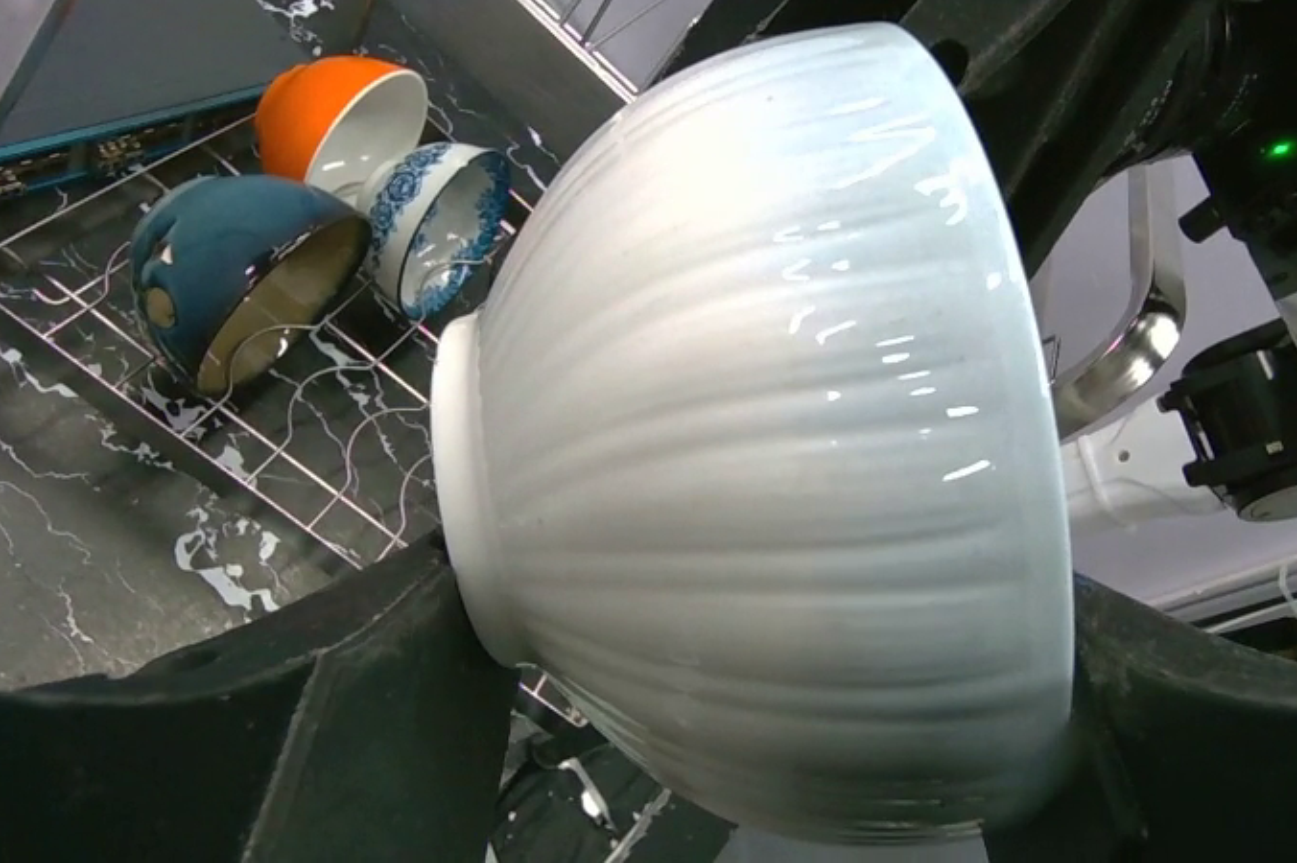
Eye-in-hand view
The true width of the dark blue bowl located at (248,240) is 4.0 in.
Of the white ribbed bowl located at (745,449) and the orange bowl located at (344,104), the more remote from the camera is the orange bowl.
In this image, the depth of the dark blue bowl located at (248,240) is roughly 14.8 in.
